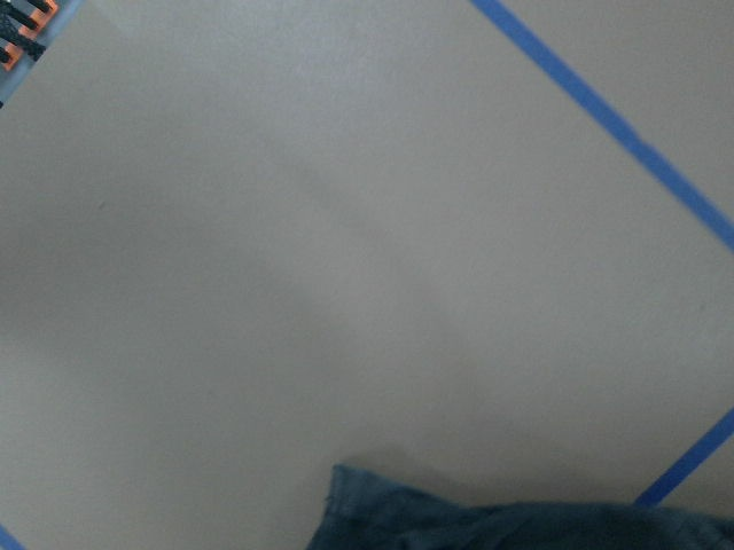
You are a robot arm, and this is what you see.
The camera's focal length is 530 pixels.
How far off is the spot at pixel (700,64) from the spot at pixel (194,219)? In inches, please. roughly 10.7 inches
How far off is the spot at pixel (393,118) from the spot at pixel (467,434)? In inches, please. roughly 6.7 inches
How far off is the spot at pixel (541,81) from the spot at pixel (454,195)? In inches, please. roughly 2.8 inches
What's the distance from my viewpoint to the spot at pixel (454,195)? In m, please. roughly 0.277 metres
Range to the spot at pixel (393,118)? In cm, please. roughly 27.7 centimetres
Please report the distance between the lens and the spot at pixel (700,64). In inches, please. roughly 10.4 inches
